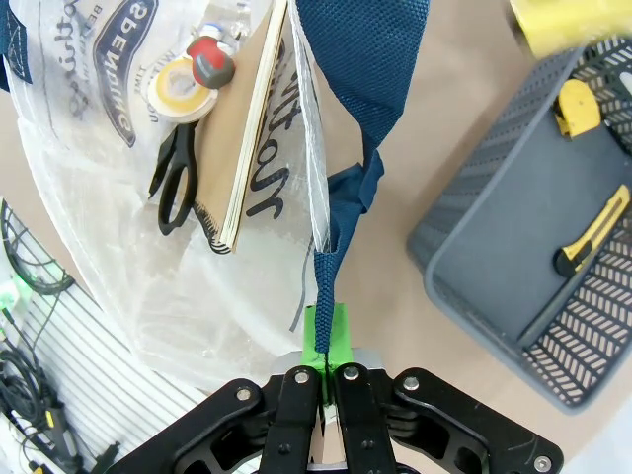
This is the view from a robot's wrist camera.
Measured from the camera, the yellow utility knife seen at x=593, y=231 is 0.298 metres away.
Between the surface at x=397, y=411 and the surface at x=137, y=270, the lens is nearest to the surface at x=397, y=411.
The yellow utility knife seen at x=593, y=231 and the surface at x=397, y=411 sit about 0.349 metres from each other.
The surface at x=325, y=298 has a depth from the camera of 0.120 metres.
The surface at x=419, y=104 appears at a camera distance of 0.334 metres.
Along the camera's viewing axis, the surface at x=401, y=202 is 0.344 metres out.
